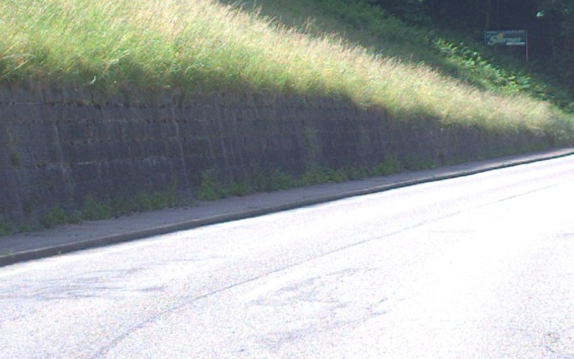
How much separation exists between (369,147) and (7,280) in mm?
35017

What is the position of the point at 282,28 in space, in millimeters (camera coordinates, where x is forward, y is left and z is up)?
(50201, 94, 3145)

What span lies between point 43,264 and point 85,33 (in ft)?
39.0

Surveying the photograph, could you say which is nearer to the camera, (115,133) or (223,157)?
(115,133)

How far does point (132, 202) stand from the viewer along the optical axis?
36742mm

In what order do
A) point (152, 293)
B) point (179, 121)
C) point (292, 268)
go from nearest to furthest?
1. point (152, 293)
2. point (292, 268)
3. point (179, 121)

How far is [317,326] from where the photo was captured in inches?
691

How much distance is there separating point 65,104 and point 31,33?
4.95ft

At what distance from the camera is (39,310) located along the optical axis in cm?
1943

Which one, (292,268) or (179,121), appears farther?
(179,121)

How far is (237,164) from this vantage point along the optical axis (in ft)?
145

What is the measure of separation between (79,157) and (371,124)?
25.0 metres

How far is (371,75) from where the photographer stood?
2363 inches

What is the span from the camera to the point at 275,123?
1902 inches

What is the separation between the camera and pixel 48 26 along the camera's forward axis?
34.8 m

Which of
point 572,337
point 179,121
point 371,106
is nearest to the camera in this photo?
point 572,337

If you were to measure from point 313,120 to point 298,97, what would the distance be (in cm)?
141

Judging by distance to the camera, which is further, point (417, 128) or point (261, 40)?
point (417, 128)

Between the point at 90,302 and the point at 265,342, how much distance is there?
4071mm

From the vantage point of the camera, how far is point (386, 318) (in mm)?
17866

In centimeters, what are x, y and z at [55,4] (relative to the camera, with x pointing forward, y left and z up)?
(3914, 379, 285)

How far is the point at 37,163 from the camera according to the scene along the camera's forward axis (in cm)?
3277

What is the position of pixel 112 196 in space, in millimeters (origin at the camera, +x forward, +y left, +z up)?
(35541, 2595, -249)
